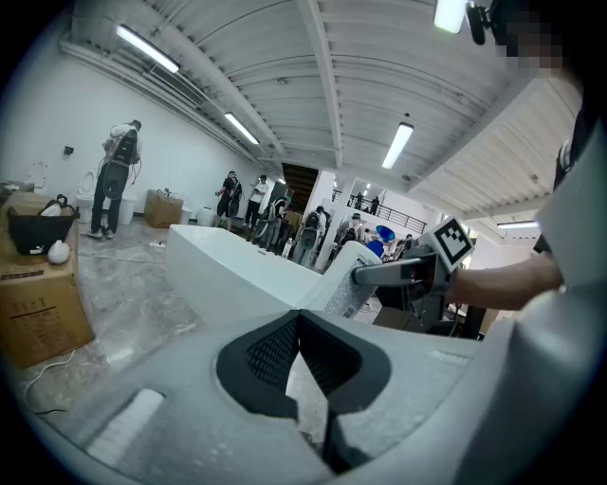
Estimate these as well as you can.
From where this photo was taken, how far away is the surface at (x=342, y=155) in meters?
Approximately 3.20 m.

From where this photo was taken, how far away is the surface at (x=302, y=190) in meters?
Approximately 4.89 m.

From where this photo was taken, how far away is the surface at (x=408, y=182) in meters?
Approximately 3.04 m.

From where this photo was taken, how far away is the surface at (x=298, y=151) in meters?
Approximately 3.76 m.

From where this photo was taken, how far away is the surface at (x=219, y=181) in meters?
Approximately 4.00 m.

From where this photo was taken, how far away is the surface at (x=320, y=159) in meters?
Approximately 3.74 m.

Checking: how far is the surface at (x=301, y=281) from my camera right now in meters?
Approximately 1.29 m.

